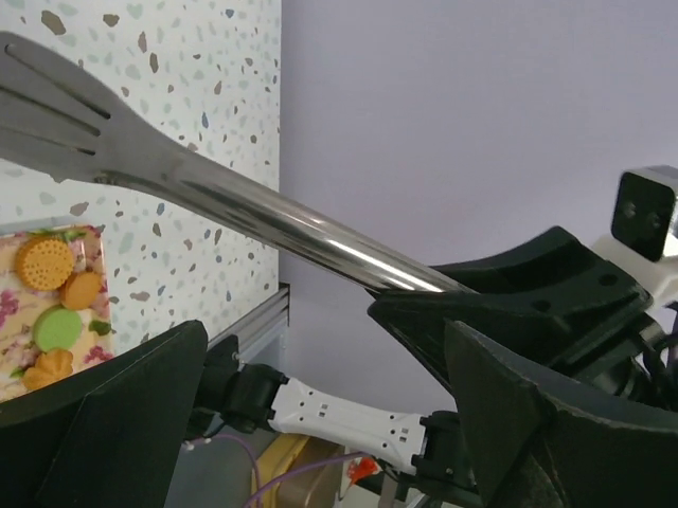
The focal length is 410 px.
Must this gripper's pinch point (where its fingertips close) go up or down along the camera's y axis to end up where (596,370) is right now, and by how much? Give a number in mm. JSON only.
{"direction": "down", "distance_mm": 31}

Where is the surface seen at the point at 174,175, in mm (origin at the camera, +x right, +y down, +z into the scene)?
(-69, -33, 165)

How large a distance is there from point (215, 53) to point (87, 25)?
0.191 meters

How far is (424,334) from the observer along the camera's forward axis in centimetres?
20.5

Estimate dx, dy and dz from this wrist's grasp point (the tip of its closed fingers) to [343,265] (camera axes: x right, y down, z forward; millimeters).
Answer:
(7, -21, 44)

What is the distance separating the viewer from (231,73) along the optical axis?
0.587 meters

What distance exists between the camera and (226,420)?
0.543m

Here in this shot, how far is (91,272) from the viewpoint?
40.0cm

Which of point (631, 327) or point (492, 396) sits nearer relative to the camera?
point (492, 396)

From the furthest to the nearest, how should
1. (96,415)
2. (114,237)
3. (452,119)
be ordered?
(452,119), (114,237), (96,415)

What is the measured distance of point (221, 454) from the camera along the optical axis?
71.6 centimetres

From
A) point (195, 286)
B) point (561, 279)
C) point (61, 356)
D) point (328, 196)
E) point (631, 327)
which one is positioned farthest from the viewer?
point (328, 196)

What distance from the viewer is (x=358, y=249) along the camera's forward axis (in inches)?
7.51

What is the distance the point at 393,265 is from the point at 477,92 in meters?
0.547

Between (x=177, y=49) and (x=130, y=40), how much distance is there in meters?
0.069

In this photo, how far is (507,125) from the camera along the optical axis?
2.092 feet

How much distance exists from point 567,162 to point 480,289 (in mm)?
488

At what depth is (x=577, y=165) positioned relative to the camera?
2.002 feet

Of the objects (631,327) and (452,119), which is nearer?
(631,327)

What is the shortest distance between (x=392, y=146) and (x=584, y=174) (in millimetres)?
301

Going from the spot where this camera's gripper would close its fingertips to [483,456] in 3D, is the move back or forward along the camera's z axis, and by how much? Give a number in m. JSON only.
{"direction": "back", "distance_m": 0.042}

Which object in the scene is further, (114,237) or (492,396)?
(114,237)

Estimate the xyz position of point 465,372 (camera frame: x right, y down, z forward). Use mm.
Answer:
(35, 34, 121)

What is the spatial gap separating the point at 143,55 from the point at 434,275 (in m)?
0.421

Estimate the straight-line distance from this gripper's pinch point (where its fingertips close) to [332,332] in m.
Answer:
0.732

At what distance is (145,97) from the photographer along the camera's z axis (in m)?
0.455

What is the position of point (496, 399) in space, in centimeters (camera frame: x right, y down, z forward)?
(3.6, 3.4, 9.7)
